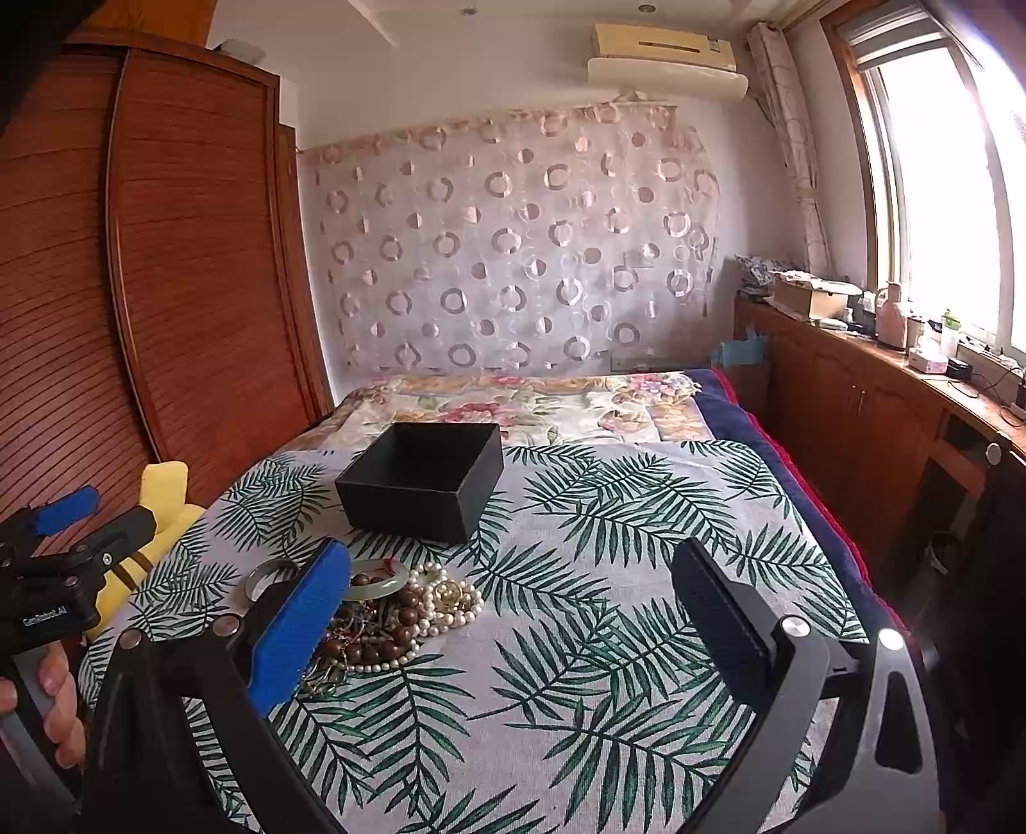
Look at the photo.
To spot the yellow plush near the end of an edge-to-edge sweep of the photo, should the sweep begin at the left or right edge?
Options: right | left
right
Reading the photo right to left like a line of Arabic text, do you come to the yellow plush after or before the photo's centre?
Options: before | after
after
